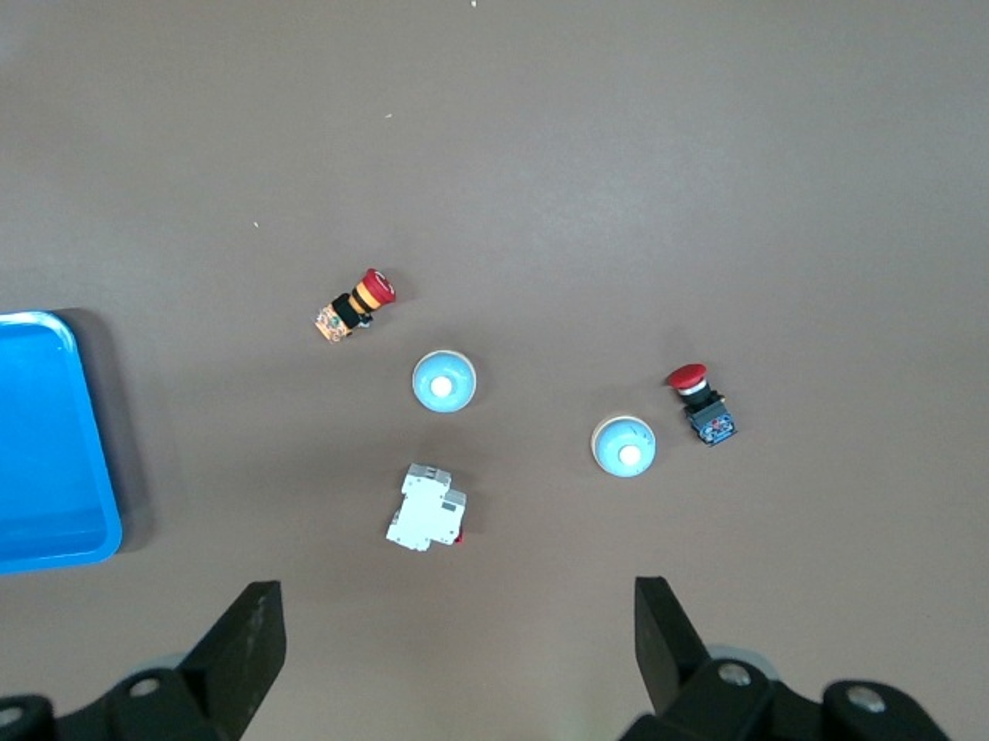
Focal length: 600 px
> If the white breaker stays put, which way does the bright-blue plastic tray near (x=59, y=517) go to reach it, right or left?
Right
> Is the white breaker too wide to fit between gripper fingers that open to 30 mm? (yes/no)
Yes
